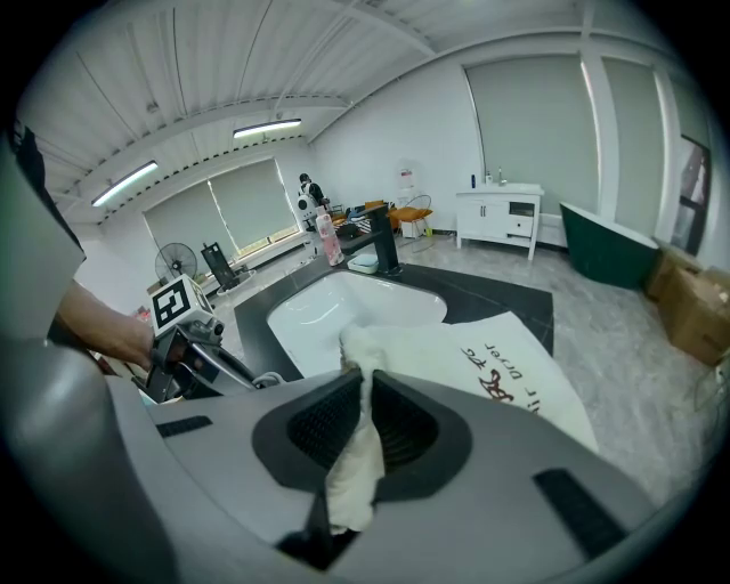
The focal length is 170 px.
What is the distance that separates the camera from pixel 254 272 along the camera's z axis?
2.268 meters

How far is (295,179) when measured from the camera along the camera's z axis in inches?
158.73

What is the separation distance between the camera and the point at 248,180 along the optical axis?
11.022ft

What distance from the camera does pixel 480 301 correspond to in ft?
0.971

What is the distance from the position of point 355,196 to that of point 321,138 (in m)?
1.864

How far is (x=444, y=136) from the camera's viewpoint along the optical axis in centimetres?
184.1

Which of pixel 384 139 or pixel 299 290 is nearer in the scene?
pixel 299 290

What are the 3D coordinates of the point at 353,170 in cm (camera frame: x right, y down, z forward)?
(-31.7, -262.1, 337.8)

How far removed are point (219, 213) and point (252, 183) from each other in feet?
3.654

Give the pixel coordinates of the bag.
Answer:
(503, 365)

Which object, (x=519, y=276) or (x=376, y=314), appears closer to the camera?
(x=376, y=314)

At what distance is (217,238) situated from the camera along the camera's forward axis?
129.14 inches

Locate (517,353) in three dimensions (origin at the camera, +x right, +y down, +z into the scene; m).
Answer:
(0.203, 0.087, 0.182)

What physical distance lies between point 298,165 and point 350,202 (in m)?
1.887

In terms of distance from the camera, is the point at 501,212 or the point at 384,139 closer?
the point at 501,212

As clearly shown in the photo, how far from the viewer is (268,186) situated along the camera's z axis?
12.240 ft

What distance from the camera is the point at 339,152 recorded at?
3332mm

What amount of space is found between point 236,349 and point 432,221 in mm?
3326
